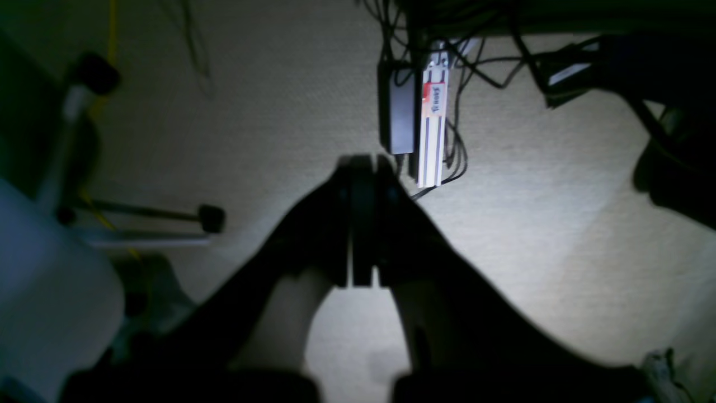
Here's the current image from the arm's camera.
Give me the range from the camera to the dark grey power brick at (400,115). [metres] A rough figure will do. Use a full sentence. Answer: The distance from the camera to the dark grey power brick at (400,115) is 0.72 m.
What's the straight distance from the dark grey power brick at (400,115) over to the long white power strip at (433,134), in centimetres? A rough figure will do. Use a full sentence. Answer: Going straight from the dark grey power brick at (400,115) to the long white power strip at (433,134) covers 9 cm.
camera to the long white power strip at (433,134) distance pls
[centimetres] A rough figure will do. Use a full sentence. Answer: The long white power strip at (433,134) sits 74 cm from the camera.
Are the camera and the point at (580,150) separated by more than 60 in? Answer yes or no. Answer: no
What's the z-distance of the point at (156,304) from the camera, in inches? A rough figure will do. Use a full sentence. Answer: Measured from the camera, the point at (156,304) is 38 in away.
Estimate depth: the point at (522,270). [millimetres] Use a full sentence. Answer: Relative to the camera, the point at (522,270) sits at a depth of 1031 mm.
